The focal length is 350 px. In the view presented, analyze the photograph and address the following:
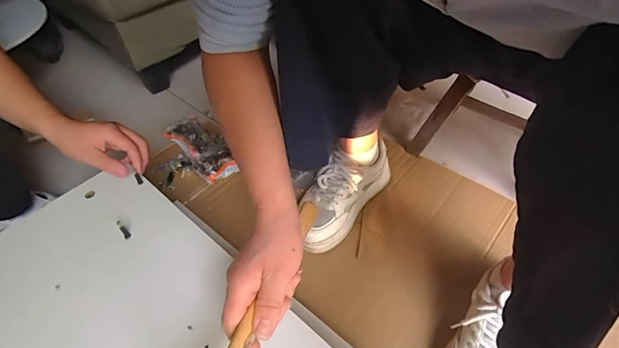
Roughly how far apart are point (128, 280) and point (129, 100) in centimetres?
114.2

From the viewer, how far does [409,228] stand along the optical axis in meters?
0.626

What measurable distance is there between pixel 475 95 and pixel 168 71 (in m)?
0.776

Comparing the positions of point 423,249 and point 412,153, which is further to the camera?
point 412,153

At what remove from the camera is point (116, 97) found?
1361 mm

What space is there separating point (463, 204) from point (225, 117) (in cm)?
49.2

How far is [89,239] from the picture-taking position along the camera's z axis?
19.72 inches

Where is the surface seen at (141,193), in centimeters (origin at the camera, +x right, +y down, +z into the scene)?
(-26.5, 3.1, 55.7)

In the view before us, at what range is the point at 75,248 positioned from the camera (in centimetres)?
49.2

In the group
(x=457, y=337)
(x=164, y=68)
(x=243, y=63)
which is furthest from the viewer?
(x=164, y=68)

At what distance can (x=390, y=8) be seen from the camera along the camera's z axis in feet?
1.044

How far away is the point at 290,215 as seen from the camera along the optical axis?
1.100 feet

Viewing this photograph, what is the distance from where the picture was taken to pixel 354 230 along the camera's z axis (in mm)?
638

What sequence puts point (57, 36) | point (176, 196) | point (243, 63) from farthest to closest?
1. point (57, 36)
2. point (176, 196)
3. point (243, 63)

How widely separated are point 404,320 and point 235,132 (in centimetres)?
37.7

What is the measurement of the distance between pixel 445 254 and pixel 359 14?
43.1 cm

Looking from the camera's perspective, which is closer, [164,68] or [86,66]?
[164,68]

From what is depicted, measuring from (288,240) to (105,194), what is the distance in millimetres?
376

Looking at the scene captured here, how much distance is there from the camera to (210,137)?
0.801 meters

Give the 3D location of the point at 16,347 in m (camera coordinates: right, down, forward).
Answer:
(-0.336, 0.199, 0.406)

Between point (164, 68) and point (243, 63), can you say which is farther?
point (164, 68)

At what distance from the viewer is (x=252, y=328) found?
0.308 meters

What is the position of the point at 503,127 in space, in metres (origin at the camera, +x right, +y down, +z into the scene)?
(0.445, -0.106, 0.813)
